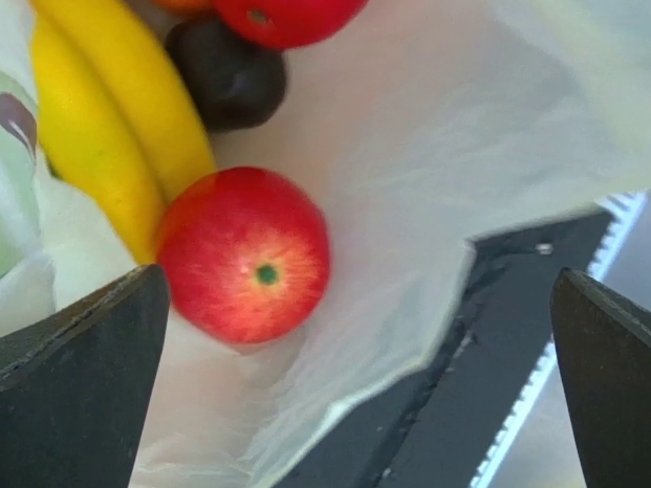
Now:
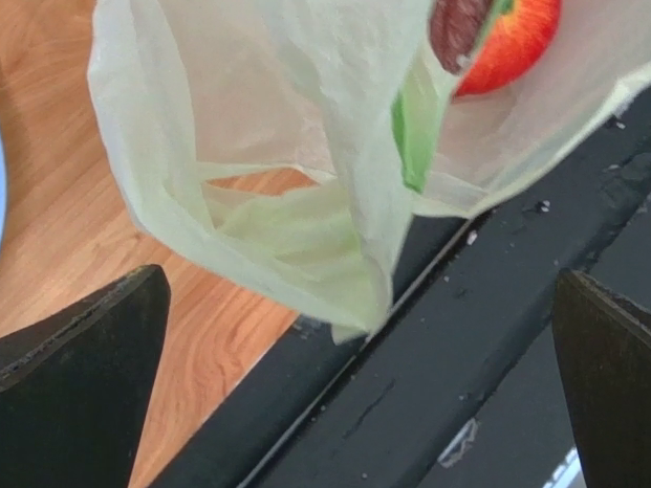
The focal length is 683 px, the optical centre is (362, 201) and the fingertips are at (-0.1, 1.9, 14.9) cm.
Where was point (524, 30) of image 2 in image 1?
[293, 292]
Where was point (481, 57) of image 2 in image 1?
[257, 320]
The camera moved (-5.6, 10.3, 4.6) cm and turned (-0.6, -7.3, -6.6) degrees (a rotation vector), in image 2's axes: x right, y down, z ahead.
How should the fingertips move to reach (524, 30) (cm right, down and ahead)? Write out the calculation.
In image 1: (293, 292)
Lens distortion: small
Without the rotation = (293, 292) rotated by (0.6, 7.3, 6.6) degrees = (371, 281)
Disparity in y = 281 - 30 = 251 px
Pixels from centre = 281 - 201 = 80 px
Depth = (focal length * move down - pixels from centre * move ahead) / disparity = (683 * 10.3 - 80 * 4.6) / 251 = (7034.9 - 368) / 251 = 6666.9 / 251 = 26.6 cm
Right of the camera = (x - centre x) * depth / focal length = (524 - 362) * 26.6 / 683 = 6.3 cm
Down from the camera = (y - centre y) * depth / focal length = (30 - 201) * 26.6 / 683 = -6.7 cm
From the fingertips = (right, down, depth) - fingertips = (6.3, -6.7, 26.6) - (-0.1, 1.9, 14.9) = (6.4, -8.6, 11.7) cm
If I closed now, would that point be between the fingertips? no
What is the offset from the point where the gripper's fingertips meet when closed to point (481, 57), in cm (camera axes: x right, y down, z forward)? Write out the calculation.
In image 1: (257, 320)
Lens distortion: small
Without the rotation = (257, 320) rotated by (0.6, 7.3, 6.6) degrees = (332, 304)
Disparity in y = 304 - 57 = 247 px
Pixels from centre = 304 - 201 = 103 px
Depth = (focal length * move down - pixels from centre * move ahead) / disparity = (683 * 10.3 - 103 * 4.6) / 247 = (7034.9 - 473.8) / 247 = 6561.1 / 247 = 26.6 cm
Right of the camera = (x - centre x) * depth / focal length = (481 - 362) * 26.6 / 683 = 4.6 cm
Down from the camera = (y - centre y) * depth / focal length = (57 - 201) * 26.6 / 683 = -5.6 cm
From the fingertips = (right, down, depth) - fingertips = (4.6, -5.6, 26.6) - (-0.1, 1.9, 14.9) = (4.7, -7.5, 11.7) cm
If I closed now, would that point be between the fingertips? no
